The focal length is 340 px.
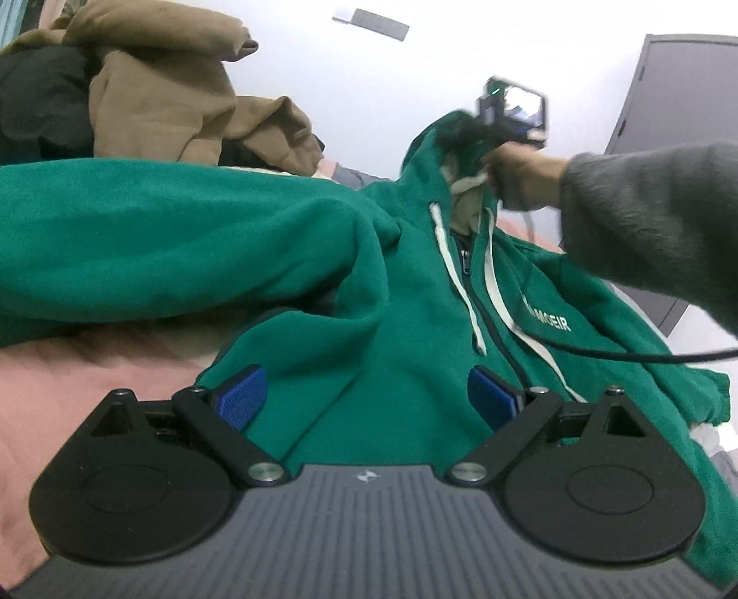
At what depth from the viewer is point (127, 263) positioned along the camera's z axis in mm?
130

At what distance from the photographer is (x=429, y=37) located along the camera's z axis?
1.302 meters

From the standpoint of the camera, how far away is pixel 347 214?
218 millimetres

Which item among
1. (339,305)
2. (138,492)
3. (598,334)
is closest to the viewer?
(138,492)

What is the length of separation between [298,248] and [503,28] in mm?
1821

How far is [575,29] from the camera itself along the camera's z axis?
1216 mm

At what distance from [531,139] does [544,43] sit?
1604 mm

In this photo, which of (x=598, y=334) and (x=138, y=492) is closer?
(x=138, y=492)

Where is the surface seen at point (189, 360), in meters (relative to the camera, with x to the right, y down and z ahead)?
(-0.094, 0.034, 0.161)

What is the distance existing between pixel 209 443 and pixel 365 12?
1782 millimetres

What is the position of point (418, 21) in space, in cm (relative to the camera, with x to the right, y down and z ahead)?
(22.3, -129.1, 125.9)

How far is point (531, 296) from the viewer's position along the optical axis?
0.410 metres

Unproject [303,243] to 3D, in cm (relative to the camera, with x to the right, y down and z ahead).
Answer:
(-3.8, -3.0, 19.5)

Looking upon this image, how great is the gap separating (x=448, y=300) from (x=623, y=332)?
28.6 centimetres

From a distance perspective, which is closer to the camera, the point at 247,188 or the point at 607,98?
the point at 247,188

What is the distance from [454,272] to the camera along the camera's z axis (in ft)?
1.206

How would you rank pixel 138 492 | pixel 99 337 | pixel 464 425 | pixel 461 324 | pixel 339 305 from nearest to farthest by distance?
pixel 138 492 → pixel 99 337 → pixel 464 425 → pixel 339 305 → pixel 461 324

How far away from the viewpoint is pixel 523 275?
17.51 inches

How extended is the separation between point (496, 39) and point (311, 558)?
6.265ft

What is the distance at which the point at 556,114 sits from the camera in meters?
1.478

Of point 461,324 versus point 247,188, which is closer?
point 247,188

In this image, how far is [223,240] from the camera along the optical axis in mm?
164

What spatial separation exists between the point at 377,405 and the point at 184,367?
0.103 metres
